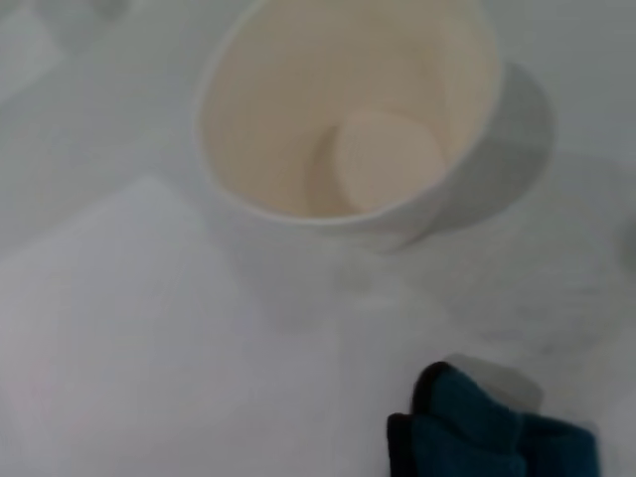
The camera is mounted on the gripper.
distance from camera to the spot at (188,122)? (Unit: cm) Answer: 26.2 cm
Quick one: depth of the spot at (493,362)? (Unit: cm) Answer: 21.6 cm
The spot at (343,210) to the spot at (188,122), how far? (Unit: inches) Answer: 3.2 in
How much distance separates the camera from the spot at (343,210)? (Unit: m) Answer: 0.238 m
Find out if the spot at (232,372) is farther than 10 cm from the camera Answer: yes
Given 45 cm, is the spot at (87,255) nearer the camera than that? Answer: yes
